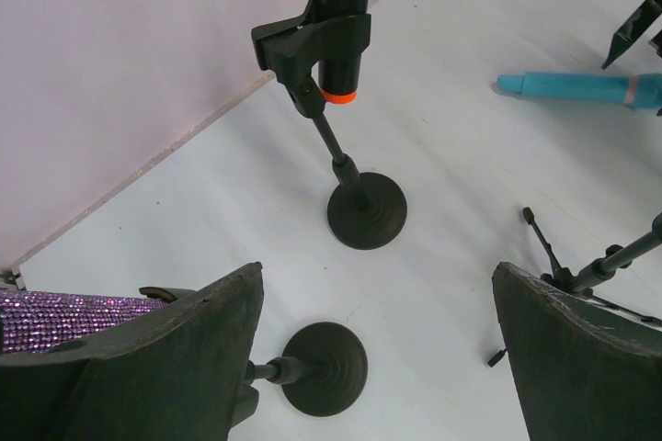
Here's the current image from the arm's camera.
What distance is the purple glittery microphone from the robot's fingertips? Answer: 0.129 m
